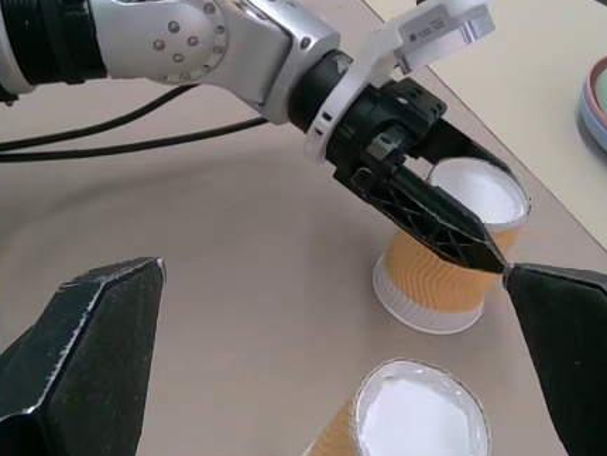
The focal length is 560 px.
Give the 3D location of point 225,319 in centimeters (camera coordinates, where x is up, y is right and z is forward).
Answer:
(-5.1, -4.4, 31.1)

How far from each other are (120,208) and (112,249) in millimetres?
33

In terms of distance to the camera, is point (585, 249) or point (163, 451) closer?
point (163, 451)

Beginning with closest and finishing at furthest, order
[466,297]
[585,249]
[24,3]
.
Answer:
1. [24,3]
2. [466,297]
3. [585,249]

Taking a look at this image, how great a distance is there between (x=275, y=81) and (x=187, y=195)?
4.27 inches

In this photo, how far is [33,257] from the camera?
1.031 ft

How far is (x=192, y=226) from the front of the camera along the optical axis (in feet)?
1.152

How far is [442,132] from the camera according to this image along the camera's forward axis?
0.316 meters

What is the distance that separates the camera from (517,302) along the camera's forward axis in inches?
4.01

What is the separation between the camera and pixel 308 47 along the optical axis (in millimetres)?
283

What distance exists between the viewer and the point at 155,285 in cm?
9.9

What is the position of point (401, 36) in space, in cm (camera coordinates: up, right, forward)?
(9.0, 4.6, 26.4)

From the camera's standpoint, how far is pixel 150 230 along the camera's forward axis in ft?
1.122

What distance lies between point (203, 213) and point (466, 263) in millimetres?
170

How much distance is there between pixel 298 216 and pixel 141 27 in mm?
159

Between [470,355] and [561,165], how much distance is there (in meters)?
0.237

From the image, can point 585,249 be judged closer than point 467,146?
No

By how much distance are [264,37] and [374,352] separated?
0.179 m

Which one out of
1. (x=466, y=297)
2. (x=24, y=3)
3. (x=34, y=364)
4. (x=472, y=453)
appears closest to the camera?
(x=34, y=364)

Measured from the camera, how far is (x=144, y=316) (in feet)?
0.297

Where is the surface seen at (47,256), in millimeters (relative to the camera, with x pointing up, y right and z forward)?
(-16, -147, 317)

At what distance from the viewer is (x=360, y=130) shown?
27.6 cm
